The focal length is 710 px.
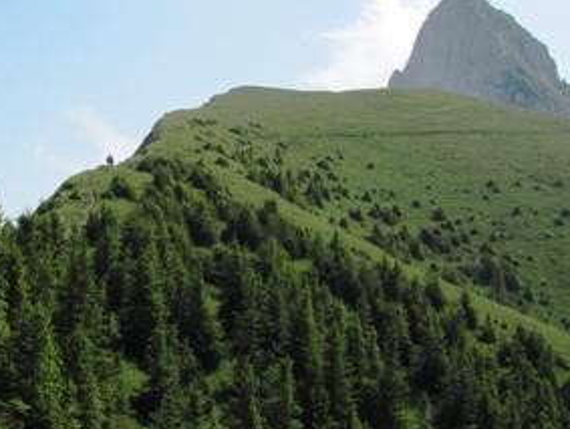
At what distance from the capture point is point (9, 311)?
6989cm

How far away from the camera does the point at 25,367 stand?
61.0 meters

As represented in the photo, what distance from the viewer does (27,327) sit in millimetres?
66049

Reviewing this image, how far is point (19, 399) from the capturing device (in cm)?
5437

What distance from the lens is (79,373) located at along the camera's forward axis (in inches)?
2968

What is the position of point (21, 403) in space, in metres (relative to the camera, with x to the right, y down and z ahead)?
(-20.05, 14.47, 51.61)

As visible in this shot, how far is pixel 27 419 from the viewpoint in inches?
2070

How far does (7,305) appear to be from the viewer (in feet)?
218

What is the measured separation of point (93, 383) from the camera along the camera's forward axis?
75.3 meters

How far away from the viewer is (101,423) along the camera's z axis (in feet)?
242

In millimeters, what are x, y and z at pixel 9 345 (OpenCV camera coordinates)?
(-24118, 11539, 59169)
